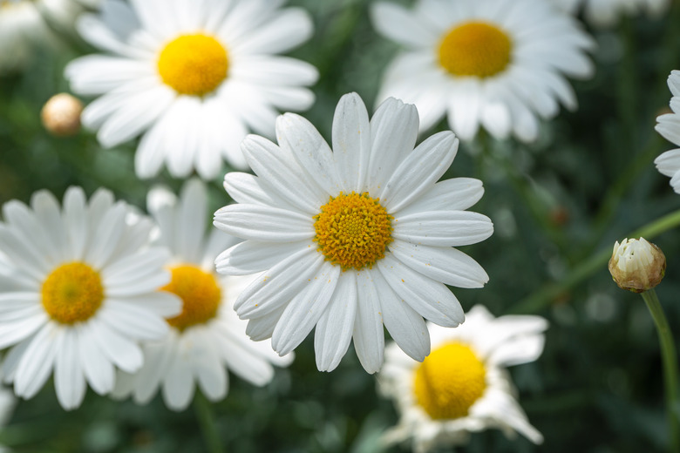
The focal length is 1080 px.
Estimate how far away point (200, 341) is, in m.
0.222
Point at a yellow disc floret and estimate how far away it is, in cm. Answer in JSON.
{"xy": [449, 382], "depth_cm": 21.6}
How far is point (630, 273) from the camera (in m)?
0.182
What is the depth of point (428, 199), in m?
0.191
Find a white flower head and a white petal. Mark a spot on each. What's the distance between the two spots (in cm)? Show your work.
White flower head: at (350, 234), depth ≈ 19.0 cm
White petal: at (336, 324), depth ≈ 18.8 cm
Offset in the image plane ≈ 1.6 cm
Depth offset = 19.0 - 18.8 = 0.2 cm
Straight-line distance = √(offset in the image plane² + depth offset²) = √(1.6² + 0.2²) = 1.6 cm
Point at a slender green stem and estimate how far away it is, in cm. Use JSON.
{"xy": [668, 363], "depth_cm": 20.0}
